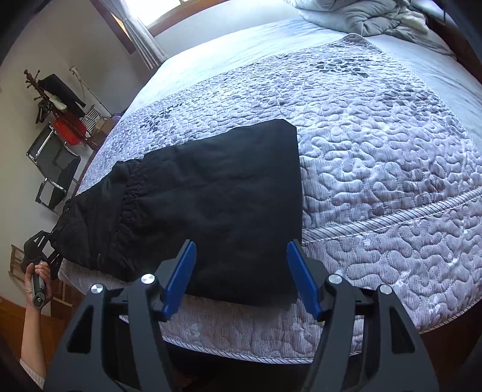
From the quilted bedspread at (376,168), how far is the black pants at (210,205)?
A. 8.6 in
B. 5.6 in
A
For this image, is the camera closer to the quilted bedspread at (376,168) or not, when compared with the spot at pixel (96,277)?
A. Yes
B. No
A
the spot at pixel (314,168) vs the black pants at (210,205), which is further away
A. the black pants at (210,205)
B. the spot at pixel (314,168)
B
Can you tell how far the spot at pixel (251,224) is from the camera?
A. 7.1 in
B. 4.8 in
A
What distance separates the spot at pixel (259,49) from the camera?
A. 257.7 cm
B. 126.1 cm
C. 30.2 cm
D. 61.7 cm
D
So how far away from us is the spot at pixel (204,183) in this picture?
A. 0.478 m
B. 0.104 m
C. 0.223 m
C
